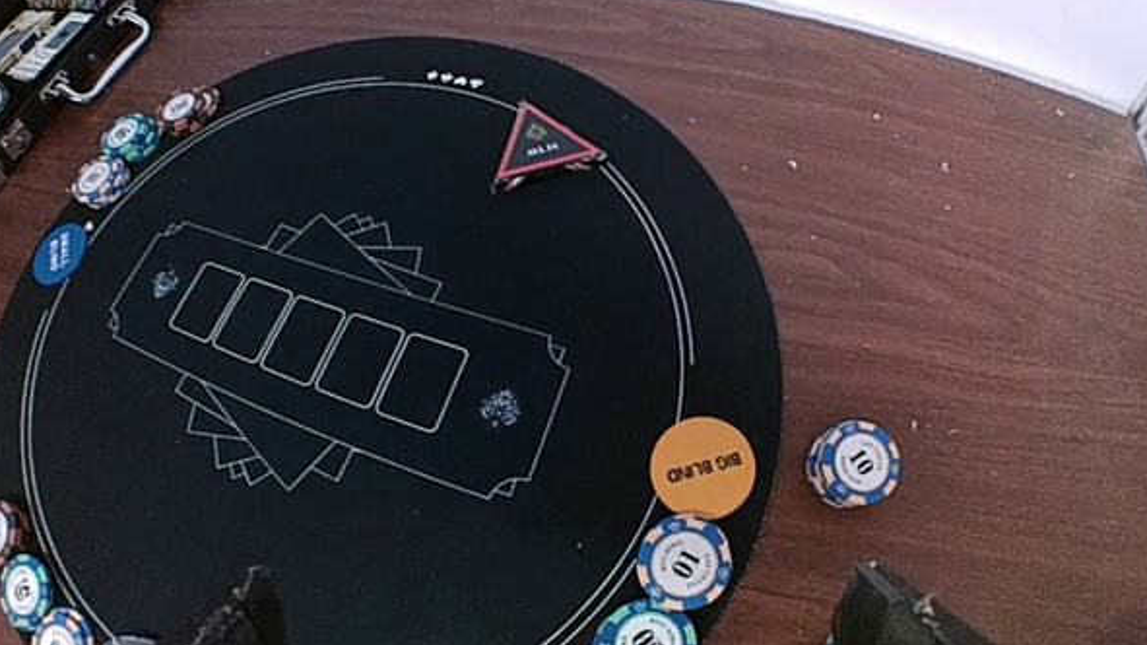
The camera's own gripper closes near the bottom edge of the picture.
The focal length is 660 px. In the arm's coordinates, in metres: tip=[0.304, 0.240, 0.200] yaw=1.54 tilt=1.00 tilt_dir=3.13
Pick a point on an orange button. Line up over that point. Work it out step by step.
Orange button: pixel (705, 467)
Going straight down, the gripper lands at: (582, 642)
Error right in the image ≈ 0.057 m
Error up in the image ≈ 0.076 m
Image right, in the arm's axes = (cos(yaw), sin(yaw)) = (cos(1.54), sin(1.54)) = (0.031, 1.000)
Image up, in the arm's axes = (-sin(yaw), cos(yaw)) = (-1.000, 0.031)
Move = error right × image right + error up × image up = 0.057 × (0.031, 1.000) + 0.076 × (-1.000, 0.031) = (-0.074, 0.059) m
New position = tip + move = (0.304, 0.240) + (-0.074, 0.059) = (0.230, 0.299) m
Length of the move = √((-0.074)² + 0.059²) = 0.095 m
Already lined up (within 0.02 m)? 0.095 ≥ 0.02, so no
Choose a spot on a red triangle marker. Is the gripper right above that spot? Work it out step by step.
Red triangle marker: pixel (540, 146)
Going straight down, the gripper lands at: (582, 642)
Error right in the image ≈ -0.017 m
Error up in the image ≈ 0.263 m
Image right, in the arm's axes = (cos(yaw), sin(yaw)) = (cos(1.54), sin(1.54)) = (0.031, 1.000)
Image up, in the arm's axes = (-sin(yaw), cos(yaw)) = (-1.000, 0.031)
Move = error right × image right + error up × image up = -0.017 × (0.031, 1.000) + 0.263 × (-1.000, 0.031) = (-0.264, -0.009) m
New position = tip + move = (0.304, 0.240) + (-0.264, -0.009) = (0.040, 0.231) m
Length of the move = √((-0.264)² + (-0.009)²) = 0.264 m
Lined up (within 0.02 m)? 0.264 ≥ 0.02, so no
